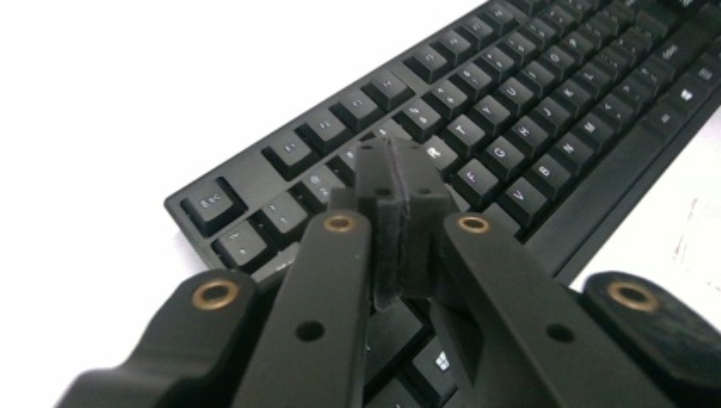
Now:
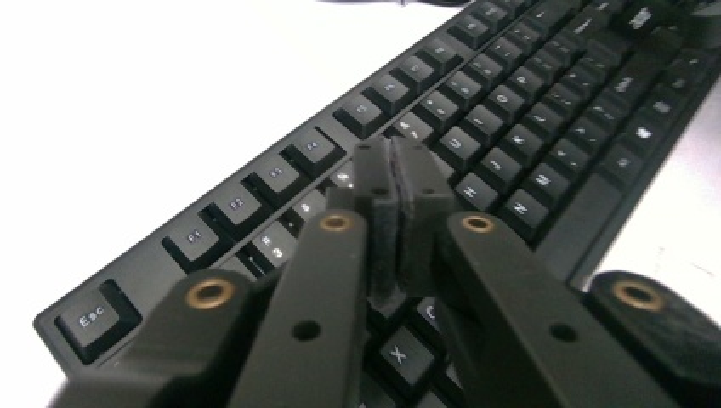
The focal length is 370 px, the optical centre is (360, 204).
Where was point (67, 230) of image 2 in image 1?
[175, 144]
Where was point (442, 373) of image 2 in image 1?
hidden
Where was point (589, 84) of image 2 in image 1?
[636, 50]
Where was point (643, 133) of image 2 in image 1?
[686, 95]
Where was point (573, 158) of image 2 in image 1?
[618, 111]
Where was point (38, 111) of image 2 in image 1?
[147, 49]
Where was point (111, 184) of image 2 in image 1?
[209, 111]
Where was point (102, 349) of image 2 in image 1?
[219, 226]
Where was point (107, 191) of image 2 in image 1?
[207, 116]
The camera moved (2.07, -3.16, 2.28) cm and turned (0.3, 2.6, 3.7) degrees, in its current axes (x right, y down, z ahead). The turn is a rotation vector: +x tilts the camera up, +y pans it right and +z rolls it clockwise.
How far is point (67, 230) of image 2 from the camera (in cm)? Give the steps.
In image 1: (175, 144)
Lens distortion: small
Without the rotation = (175, 144) rotated by (-0.3, -2.6, -3.7) degrees = (150, 157)
Shift in x = 150 − 67 = 83 px
Pixels from centre = 150 − 360 = -210 px
Depth = (focal length × move right − pixels from centre × move ahead) ÷ shift = (370 × 2.07 − (-210) × 2.28) ÷ 83 = (765.9 − (-478.8)) ÷ 83 = 1244.7 ÷ 83 = 15.0 cm
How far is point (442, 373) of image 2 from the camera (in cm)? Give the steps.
In image 1: hidden, so can't triangulate
Depth ≈ 11.9 cm
